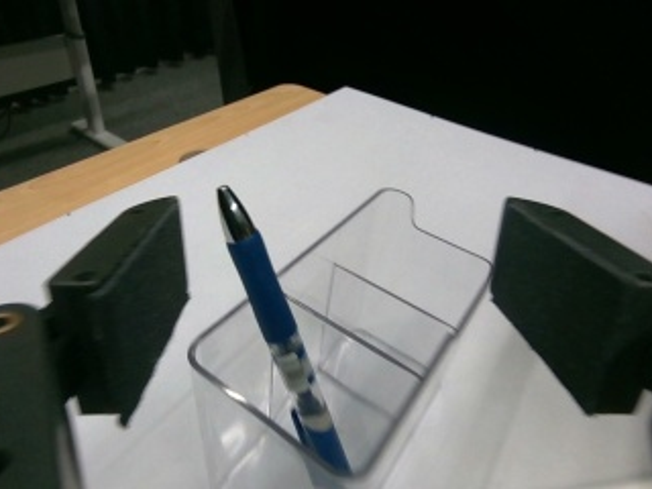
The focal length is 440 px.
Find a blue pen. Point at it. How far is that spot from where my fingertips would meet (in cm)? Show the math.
Where the fingertips would meet: pixel (347, 252), depth ~ 11.2 cm
Blue pen: pixel (314, 426), depth ~ 16.2 cm
Ahead = object depth - fingertip depth = 16.2 - 11.2 = 5.0 cm
Right of the fingertips ~ -0.7 cm
Down from the fingertips ~ 6.5 cm
Straight-line distance = sqrt(ahead**2 + right**2 + down**2) = sqrt(5.0**2 + (-0.7)**2 + 6.5**2) = 8.2 cm
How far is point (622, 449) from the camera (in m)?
0.225
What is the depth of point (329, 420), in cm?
16.5
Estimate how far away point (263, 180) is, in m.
0.398
